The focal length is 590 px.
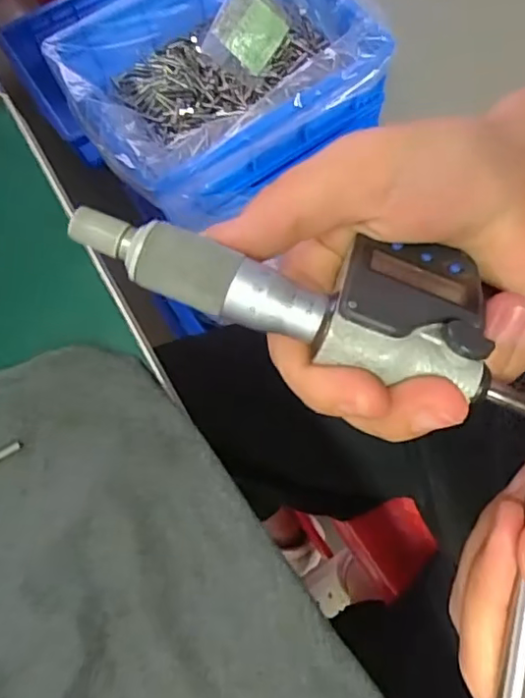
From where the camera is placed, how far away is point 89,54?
2.653 ft

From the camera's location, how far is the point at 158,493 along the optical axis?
0.213 metres

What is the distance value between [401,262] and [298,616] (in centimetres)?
12.2

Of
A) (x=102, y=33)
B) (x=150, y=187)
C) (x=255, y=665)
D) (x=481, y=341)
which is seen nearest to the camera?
(x=481, y=341)

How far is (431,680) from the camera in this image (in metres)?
0.491

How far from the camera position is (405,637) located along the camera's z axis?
49.8cm

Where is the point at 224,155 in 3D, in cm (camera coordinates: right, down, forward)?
(-4.6, -24.8, 73.2)

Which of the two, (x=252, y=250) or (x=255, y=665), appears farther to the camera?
(x=255, y=665)

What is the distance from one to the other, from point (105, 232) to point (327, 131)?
760 millimetres

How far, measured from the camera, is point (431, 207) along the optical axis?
161 mm

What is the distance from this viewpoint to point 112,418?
219 millimetres

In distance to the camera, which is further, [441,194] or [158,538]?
[158,538]

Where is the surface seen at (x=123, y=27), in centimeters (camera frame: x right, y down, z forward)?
(-19.4, -45.6, 81.3)

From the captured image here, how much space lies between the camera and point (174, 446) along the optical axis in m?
0.216

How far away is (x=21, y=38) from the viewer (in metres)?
1.038

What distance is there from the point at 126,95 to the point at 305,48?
10.85 inches

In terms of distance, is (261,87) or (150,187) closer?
(150,187)

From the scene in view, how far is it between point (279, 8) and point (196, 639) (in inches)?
35.02

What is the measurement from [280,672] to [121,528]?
0.069 meters

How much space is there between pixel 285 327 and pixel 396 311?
0.029 metres

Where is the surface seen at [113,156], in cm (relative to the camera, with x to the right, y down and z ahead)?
(-18.1, -24.0, 72.6)

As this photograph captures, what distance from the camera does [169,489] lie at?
0.214m

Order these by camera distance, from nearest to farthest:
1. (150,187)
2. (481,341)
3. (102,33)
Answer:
(481,341) → (150,187) → (102,33)
